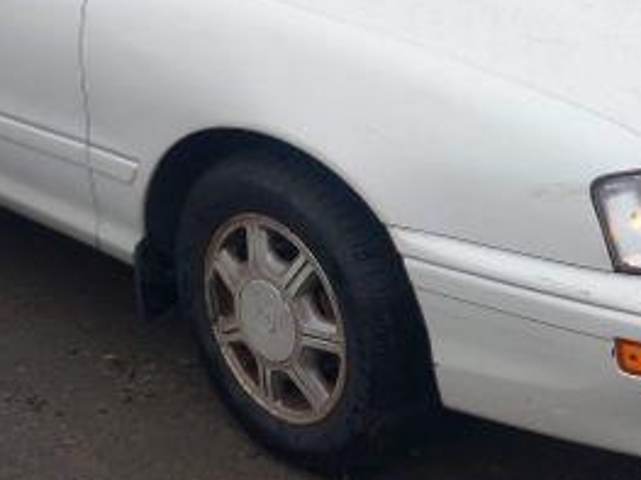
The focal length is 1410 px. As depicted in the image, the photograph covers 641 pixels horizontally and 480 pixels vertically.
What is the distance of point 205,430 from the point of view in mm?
3299

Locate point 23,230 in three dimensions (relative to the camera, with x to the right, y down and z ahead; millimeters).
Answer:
(-932, -31, 4414)

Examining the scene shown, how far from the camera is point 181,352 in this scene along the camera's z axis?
12.0ft

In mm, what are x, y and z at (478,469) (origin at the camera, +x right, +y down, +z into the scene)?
(344, 496, 3132)

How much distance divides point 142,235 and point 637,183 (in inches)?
50.2

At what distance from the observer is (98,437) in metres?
3.28

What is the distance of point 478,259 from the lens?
8.48 ft

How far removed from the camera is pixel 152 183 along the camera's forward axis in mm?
3188

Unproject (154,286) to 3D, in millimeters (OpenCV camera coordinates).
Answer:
(-395, 109, 3369)

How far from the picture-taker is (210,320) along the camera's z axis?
3185 millimetres

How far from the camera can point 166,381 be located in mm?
3521

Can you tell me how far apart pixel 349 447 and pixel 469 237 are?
1.94 ft

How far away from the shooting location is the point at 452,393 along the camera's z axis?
2.74 metres

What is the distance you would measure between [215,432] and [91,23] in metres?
0.98

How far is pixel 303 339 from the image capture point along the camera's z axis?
2980 mm

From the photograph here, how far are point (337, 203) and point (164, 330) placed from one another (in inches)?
43.8

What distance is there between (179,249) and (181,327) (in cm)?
65
